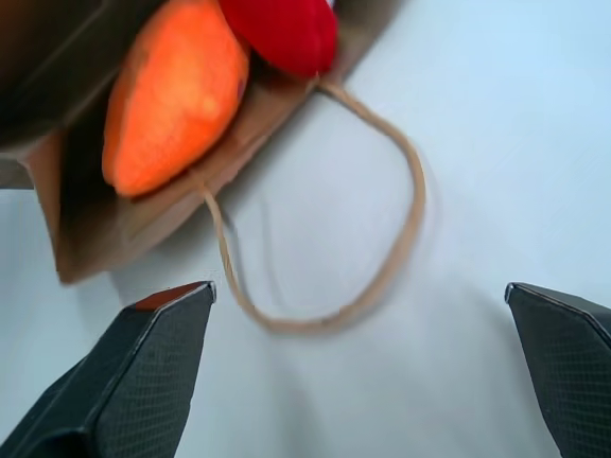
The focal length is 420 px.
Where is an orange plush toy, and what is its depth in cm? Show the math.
Position in the image: (182, 80)
Edge pixels: (120, 75), (228, 125)
Size in pixels = √((228 − 120)² + (125 − 75)²) = 119 px
Physical size ≈ 5.2 cm
Depth = focal length × physical size ÷ size in pixels = 420 × 5.2 ÷ 119 = 18.4 cm
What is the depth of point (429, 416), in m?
0.12
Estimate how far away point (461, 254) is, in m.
0.13
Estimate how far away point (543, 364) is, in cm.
8.5
